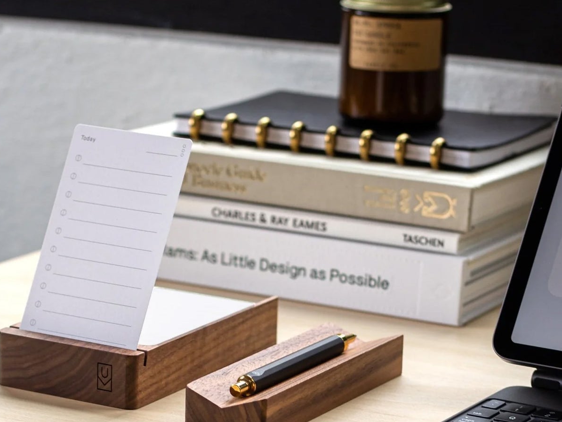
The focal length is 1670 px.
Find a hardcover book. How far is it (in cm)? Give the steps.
Location: (362, 184)
Edge pixels: (141, 129), (533, 197)
Apparent size = sqrt((533 - 141)^2 + (197 - 129)^2) = 398 px
True size: about 27.7 cm
Depth = focal length * true size / apparent size = 1670 * 27.7 / 398 = 116.2 cm
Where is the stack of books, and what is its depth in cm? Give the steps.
Location: (354, 208)
Edge pixels: (181, 201), (528, 211)
Apparent size = sqrt((528 - 181)^2 + (211 - 201)^2) = 347 px
True size: about 24.5 cm
Depth = focal length * true size / apparent size = 1670 * 24.5 / 347 = 117.9 cm
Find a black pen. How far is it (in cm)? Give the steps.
Location: (291, 365)
Edge pixels: (230, 393), (355, 335)
Apparent size = sqrt((355 - 230)^2 + (393 - 335)^2) = 138 px
True size: about 7.9 cm
Depth = focal length * true size / apparent size = 1670 * 7.9 / 138 = 95.6 cm
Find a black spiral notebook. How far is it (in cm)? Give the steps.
Location: (373, 139)
Edge pixels: (175, 117), (548, 142)
Apparent size = sqrt((548 - 175)^2 + (142 - 117)^2) = 374 px
True size: about 26.9 cm
Depth = focal length * true size / apparent size = 1670 * 26.9 / 374 = 120.1 cm
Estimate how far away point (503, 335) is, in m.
0.989
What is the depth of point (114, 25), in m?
1.505
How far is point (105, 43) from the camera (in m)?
1.512
